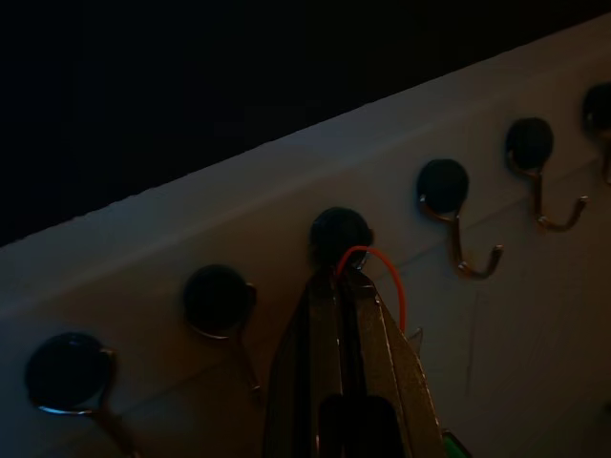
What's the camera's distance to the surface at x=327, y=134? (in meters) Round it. 0.13 m
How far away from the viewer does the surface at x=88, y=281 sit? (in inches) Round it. 4 in
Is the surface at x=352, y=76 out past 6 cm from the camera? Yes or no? Yes
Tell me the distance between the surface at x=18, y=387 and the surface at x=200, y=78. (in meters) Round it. 0.10 m
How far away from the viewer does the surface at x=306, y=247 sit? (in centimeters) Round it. 12 cm
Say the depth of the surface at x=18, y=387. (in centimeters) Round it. 10 cm
